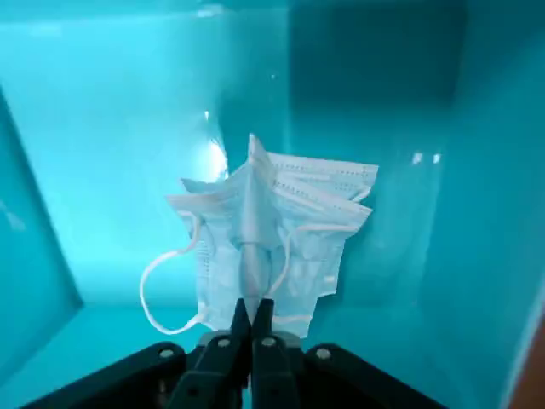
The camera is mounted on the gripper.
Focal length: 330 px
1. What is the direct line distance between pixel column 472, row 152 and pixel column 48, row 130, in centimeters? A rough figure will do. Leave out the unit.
28
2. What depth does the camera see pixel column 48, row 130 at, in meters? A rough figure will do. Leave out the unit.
0.23
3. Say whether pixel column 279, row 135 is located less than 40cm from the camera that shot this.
yes
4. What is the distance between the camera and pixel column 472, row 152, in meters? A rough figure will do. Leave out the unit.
0.19
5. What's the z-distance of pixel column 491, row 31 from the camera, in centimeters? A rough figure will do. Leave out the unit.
17
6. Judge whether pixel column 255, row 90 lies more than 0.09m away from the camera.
yes
